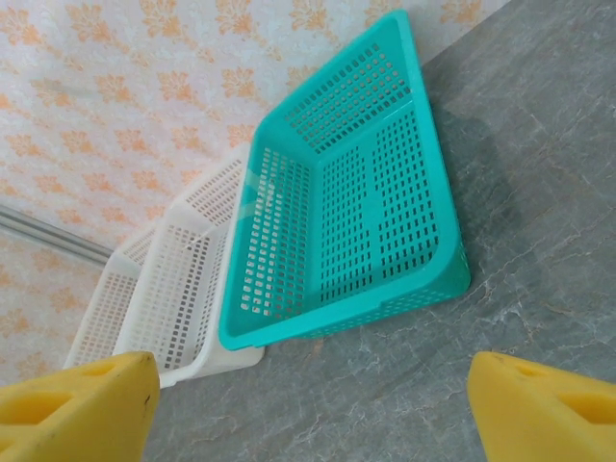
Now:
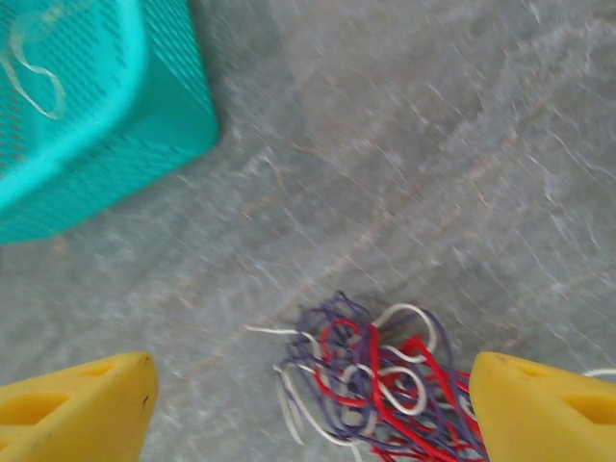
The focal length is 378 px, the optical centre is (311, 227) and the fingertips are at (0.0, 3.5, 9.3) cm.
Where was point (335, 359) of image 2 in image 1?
out of view
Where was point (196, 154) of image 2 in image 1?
[450, 297]
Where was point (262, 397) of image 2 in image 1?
out of view
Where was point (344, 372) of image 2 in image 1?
out of view
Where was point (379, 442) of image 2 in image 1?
out of view
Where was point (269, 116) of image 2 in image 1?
[520, 275]
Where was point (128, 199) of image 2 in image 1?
[381, 321]
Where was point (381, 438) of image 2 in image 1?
out of view
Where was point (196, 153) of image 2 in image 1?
[451, 296]
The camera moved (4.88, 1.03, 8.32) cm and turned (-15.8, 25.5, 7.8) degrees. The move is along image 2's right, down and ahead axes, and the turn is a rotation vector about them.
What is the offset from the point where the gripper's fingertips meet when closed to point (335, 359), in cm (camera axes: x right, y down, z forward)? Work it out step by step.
Match in image 1: out of view, so can't triangulate
Estimated depth ≈ 19.3 cm
Right of the camera = (x - centre x) · depth / focal length = (335 - 311) · 19.3 / 378 = 1.2 cm
Down from the camera = (y - centre y) · depth / focal length = (359 - 227) · 19.3 / 378 = 6.7 cm
From the fingertips = (right, down, depth) - fingertips = (1.2, 6.7, 19.3) - (0.0, 3.5, 9.3) = (1.2, 3.2, 10.0) cm
Would the fingertips close on that exact spot? no
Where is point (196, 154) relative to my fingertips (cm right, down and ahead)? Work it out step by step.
Match in image 1: (450, 297)
Lens distortion: small
Without the rotation = (450, 297) rotated by (15.8, -25.5, -7.8) degrees = (276, 182)
Disparity in x = 276 - 196 = 80 px
Pixels from centre = 276 - 311 = -35 px
Depth = (focal length · move right - pixels from centre · move ahead) / disparity = (378 · 4.88 - (-35) · 8.32) / 80 = (1844.64 - (-291.2)) / 80 = 2135.84 / 80 = 26.7 cm
Right of the camera = (x - centre x) · depth / focal length = (196 - 311) · 26.7 / 378 = -8.1 cm
Down from the camera = (y - centre y) · depth / focal length = (154 - 227) · 26.7 / 378 = -5.2 cm
From the fingertips = (right, down, depth) - fingertips = (-8.1, -5.2, 26.7) - (0.0, 3.5, 9.3) = (-8.1, -8.7, 17.4) cm
Would the fingertips close on that exact spot? no
